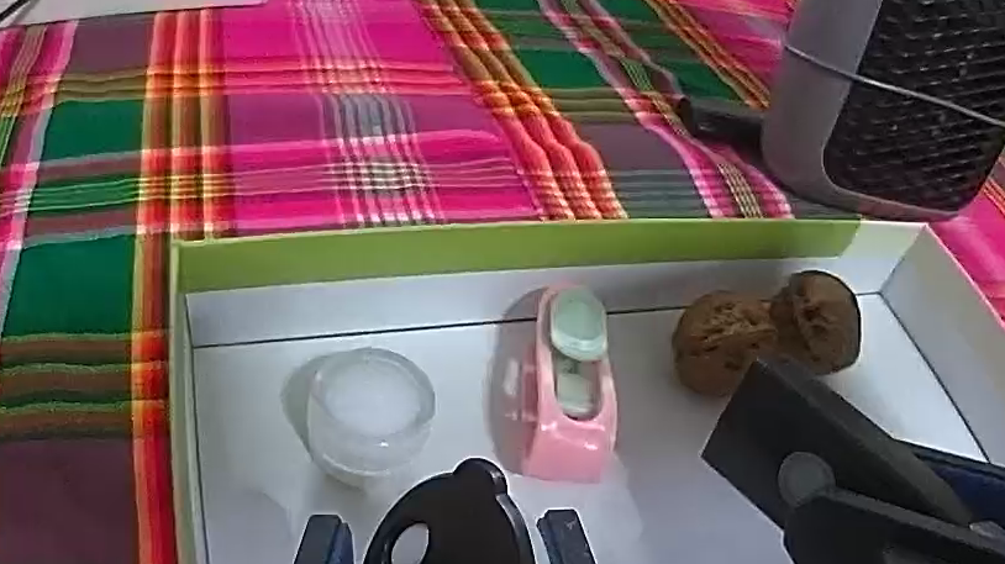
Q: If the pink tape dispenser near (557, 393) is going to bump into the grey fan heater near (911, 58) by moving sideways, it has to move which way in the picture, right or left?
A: right
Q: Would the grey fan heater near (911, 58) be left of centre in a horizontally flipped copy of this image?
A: yes
